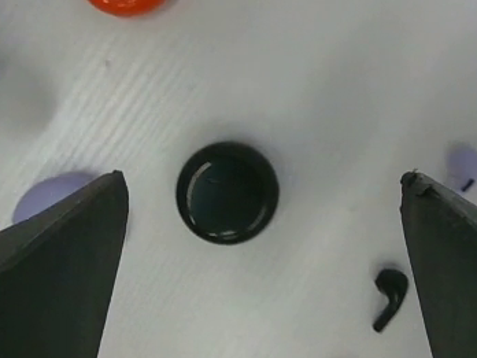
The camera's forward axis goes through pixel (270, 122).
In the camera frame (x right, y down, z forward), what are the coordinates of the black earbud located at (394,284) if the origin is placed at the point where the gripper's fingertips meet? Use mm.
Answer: (62, 61, 108)
